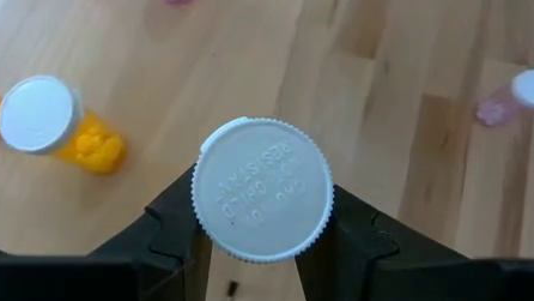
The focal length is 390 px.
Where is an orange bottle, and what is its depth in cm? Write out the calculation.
Pixel: (46, 124)
Edge pixels: (55, 156), (73, 94)
Span in the image = sqrt((73 - 55)^2 + (156 - 94)^2) = 65 px
Real span ≈ 2.1 cm
Depth = focal length * real span / span in the image = 390 * 2.1 / 65 = 12.6 cm
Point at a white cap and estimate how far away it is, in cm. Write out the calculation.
Pixel: (261, 182)
Edge pixels: (262, 119), (262, 262)
Span in the image = 262 - 119 = 143 px
Real span ≈ 2.6 cm
Depth = focal length * real span / span in the image = 390 * 2.6 / 143 = 7.1 cm
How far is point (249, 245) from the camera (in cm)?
6.8
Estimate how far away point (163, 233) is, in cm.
6.5
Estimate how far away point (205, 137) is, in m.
0.187
